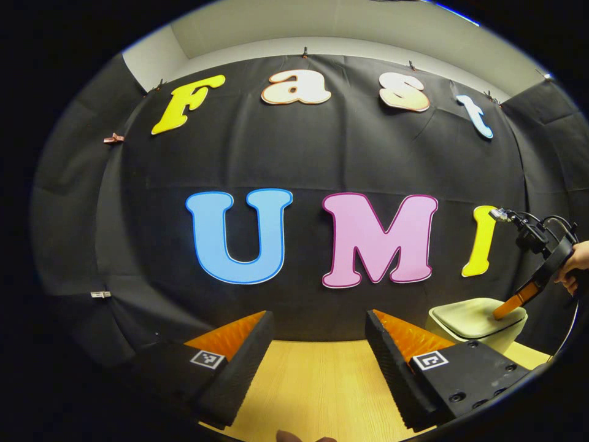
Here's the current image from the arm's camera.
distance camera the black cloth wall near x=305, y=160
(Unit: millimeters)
Somewhere near 513 mm.

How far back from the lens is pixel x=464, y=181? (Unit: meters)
0.455 m or so.

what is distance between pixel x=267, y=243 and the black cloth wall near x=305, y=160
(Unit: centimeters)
27.4 cm or so.

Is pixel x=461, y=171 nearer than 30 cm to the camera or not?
No.

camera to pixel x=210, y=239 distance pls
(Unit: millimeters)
526 mm, roughly.

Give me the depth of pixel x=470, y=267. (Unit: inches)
I'd estimate 17.6 in.

